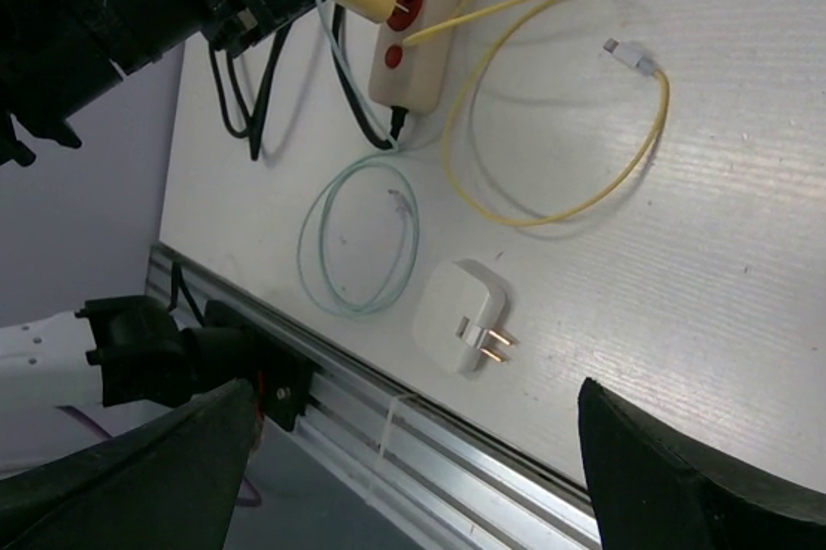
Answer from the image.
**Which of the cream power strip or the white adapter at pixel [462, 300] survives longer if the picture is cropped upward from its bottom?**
the cream power strip

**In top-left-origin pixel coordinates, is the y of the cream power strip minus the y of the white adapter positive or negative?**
negative

